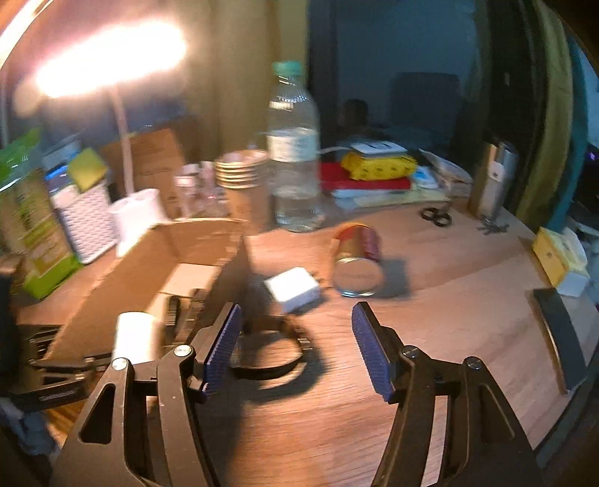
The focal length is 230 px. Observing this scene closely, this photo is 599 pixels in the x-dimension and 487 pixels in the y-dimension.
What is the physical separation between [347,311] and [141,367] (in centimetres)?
19.4

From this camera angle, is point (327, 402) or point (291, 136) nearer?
point (327, 402)

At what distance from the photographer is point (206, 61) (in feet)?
1.018

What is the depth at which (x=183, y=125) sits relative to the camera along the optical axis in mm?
311

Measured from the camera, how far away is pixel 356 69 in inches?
17.17

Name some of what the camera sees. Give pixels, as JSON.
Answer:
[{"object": "black ring-shaped strap", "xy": [270, 348]}]

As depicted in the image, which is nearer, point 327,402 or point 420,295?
point 327,402

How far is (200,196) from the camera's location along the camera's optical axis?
0.295 metres

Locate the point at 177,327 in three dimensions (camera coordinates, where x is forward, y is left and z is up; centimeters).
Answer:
(18.4, 11.0, -7.7)

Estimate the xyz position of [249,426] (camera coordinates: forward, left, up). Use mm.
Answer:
(132, 35, -138)

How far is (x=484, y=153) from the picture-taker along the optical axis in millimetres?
281

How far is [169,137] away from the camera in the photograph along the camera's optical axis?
0.278m

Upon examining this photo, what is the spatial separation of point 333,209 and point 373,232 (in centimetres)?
15.8

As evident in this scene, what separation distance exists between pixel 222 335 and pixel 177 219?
34.2 centimetres

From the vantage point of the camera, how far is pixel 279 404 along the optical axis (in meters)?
0.148

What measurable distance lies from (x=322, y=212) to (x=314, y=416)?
0.306 m

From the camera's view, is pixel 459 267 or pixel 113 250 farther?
pixel 113 250

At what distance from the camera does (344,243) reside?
230 mm
